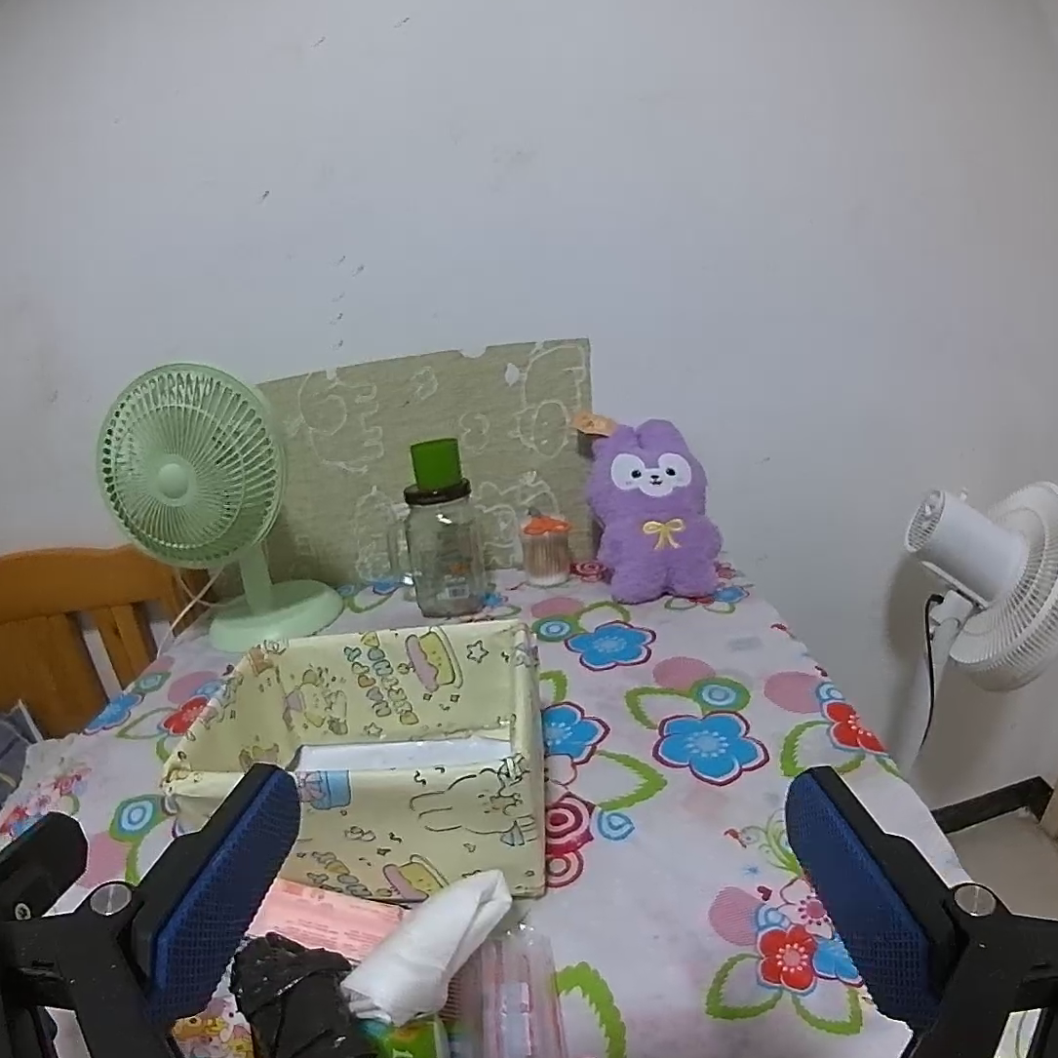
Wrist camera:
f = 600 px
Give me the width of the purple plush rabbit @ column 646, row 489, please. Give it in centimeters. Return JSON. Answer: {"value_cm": 11.9}
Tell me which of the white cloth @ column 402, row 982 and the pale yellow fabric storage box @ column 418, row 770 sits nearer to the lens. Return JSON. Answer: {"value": "white cloth"}
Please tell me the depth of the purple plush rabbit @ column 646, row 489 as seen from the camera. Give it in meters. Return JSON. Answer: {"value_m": 0.637}
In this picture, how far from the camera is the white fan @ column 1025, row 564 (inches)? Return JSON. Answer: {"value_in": 22.5}
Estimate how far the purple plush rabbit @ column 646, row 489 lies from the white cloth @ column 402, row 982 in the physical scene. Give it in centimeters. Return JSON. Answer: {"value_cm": 54.3}
